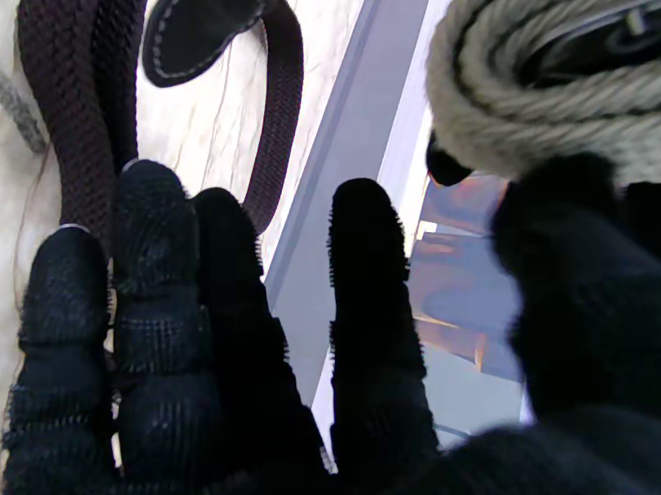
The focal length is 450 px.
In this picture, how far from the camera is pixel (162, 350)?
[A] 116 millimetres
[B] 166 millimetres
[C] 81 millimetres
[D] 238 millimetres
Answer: [C]
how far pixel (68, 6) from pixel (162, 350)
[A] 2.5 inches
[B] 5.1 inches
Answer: [B]
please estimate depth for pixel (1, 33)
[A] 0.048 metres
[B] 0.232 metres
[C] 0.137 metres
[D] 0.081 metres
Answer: [C]
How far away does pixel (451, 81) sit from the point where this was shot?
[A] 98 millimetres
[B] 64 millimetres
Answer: [A]
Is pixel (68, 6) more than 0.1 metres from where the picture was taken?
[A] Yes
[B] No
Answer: [A]
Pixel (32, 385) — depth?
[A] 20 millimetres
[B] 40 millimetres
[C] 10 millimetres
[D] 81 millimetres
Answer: [D]
